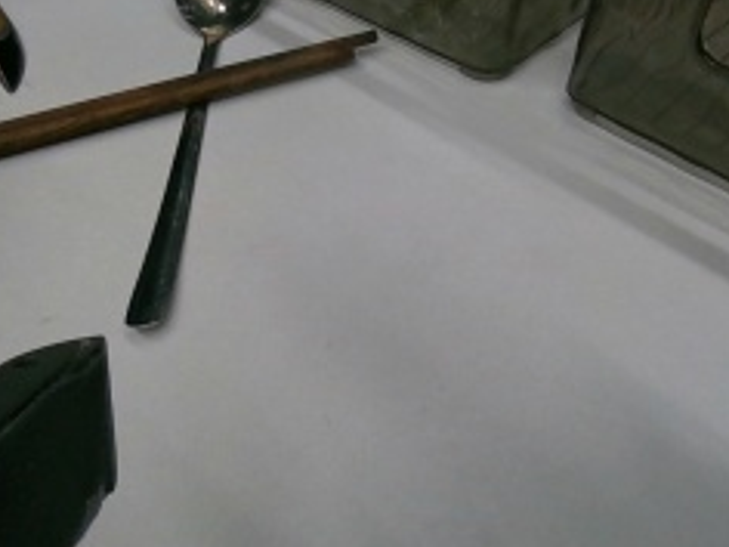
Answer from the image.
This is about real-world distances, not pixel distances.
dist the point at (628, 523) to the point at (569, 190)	10 cm
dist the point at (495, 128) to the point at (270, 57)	8 cm
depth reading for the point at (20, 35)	26 cm
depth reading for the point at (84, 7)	27 cm
